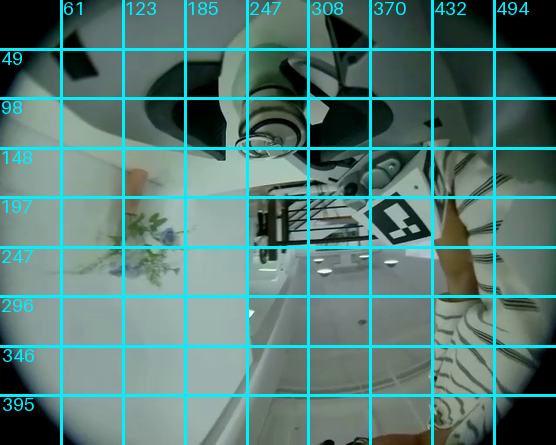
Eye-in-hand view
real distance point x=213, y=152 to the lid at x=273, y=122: 0.04 m.
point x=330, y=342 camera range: 2.26 m.
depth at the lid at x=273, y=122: 0.07 m.
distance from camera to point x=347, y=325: 2.61 m.
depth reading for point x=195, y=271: 0.51 m.
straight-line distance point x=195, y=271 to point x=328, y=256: 5.04 m.
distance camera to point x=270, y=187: 2.32 m.
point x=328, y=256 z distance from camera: 4.83 m.
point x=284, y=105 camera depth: 0.07 m.
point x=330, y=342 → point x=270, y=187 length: 3.60 m.
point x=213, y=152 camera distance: 0.07 m.
